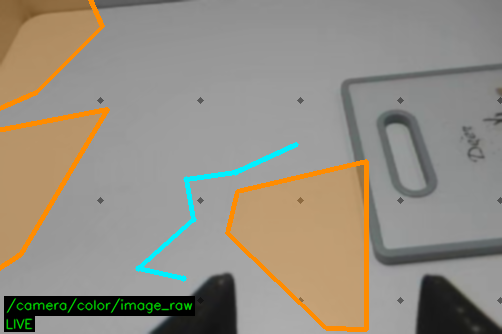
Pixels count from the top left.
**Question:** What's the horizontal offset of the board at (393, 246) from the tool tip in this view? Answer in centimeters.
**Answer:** Estimate: 5.7 cm to the right.

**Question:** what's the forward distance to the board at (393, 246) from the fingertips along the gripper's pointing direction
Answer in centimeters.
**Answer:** About 24.0 cm along the axis.

